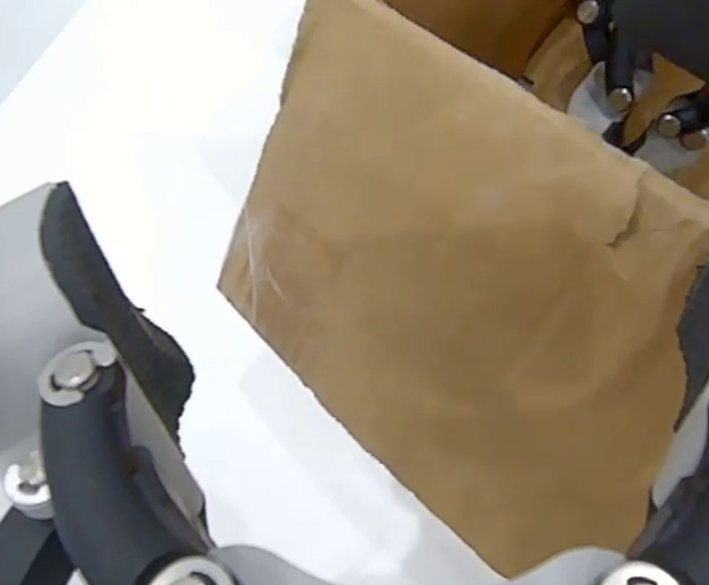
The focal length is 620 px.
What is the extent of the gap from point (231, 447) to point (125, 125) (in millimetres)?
184

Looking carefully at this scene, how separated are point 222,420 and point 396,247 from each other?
15.8 cm

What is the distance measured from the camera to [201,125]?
0.333 meters

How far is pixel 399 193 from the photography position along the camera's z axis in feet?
0.553

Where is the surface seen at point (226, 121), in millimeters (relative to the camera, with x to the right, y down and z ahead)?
(-70, -93, 331)

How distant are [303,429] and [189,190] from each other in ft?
0.447

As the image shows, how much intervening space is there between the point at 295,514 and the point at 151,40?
270mm

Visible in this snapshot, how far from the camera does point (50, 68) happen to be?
1.185ft

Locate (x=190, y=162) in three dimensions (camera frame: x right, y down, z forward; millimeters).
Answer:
(-88, -69, 329)

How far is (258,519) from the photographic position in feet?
0.939

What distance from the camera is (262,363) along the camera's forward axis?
0.300 meters

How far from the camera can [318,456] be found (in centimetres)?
28.5

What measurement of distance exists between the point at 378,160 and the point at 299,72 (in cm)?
3.6

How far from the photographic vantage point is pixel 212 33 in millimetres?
345

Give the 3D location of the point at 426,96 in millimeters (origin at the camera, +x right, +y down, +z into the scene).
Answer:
(18, -50, 152)

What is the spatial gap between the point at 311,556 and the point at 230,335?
0.339 feet

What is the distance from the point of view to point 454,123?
150mm

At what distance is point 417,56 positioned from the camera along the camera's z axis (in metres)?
0.149
